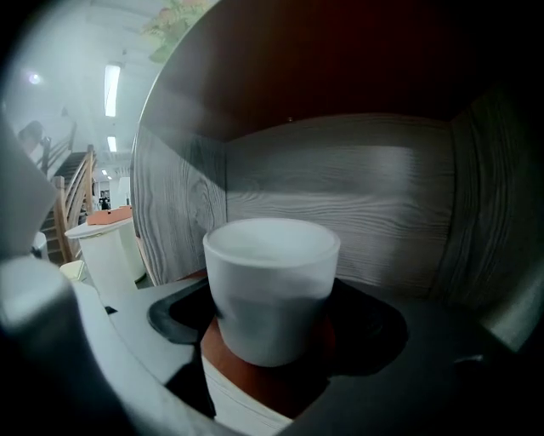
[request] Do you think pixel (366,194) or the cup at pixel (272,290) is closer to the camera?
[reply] cup at pixel (272,290)
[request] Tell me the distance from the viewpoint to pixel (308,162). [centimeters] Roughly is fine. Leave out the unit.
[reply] 13
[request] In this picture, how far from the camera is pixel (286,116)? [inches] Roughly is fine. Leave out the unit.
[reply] 5
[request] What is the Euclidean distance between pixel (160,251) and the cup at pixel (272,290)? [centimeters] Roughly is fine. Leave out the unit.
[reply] 16
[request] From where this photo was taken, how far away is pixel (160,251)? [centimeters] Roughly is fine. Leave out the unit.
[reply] 13
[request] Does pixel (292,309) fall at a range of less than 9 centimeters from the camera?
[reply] Yes
